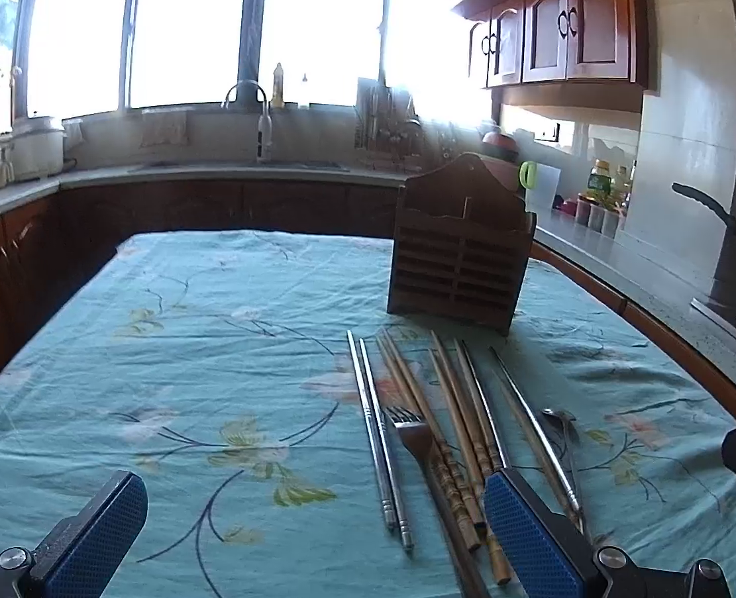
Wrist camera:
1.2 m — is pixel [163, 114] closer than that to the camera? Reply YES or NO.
NO
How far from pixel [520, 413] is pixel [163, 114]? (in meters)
1.92 m
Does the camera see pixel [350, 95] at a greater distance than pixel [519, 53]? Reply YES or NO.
YES
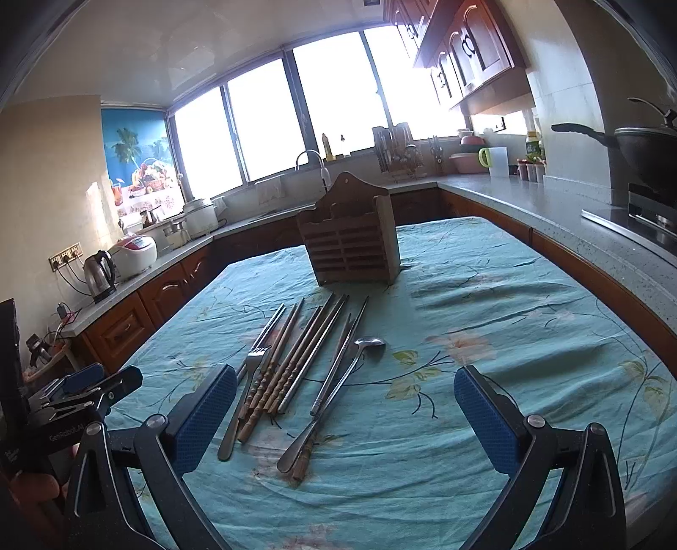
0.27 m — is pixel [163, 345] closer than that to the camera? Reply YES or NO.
NO
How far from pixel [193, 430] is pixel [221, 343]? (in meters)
0.33 m
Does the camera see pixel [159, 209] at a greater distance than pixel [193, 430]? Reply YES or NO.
YES
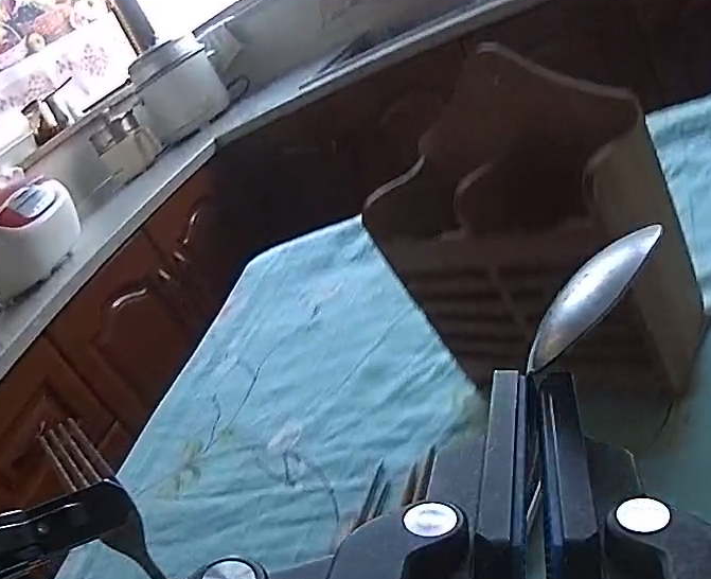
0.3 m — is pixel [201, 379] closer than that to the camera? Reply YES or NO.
NO
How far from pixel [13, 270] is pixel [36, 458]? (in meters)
0.43 m
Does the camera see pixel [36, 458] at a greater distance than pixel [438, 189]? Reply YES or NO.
YES
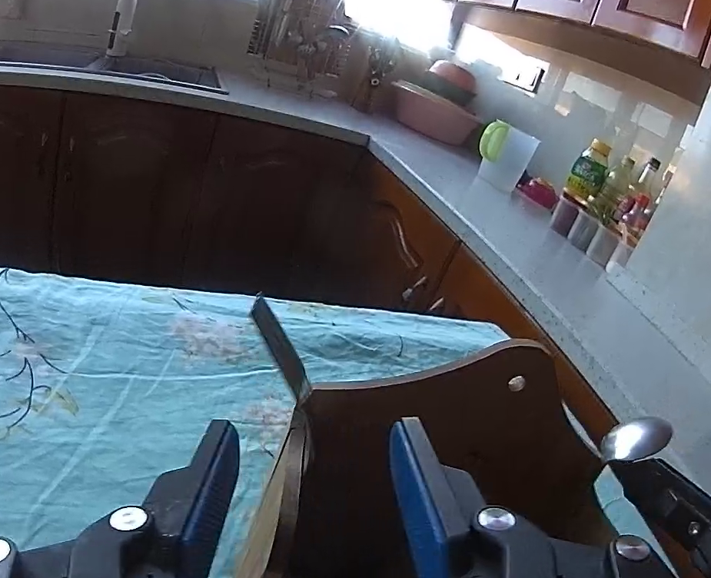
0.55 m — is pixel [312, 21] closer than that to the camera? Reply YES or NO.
NO
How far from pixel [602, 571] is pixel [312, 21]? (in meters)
1.44 m
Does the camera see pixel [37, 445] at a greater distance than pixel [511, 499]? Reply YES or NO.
YES
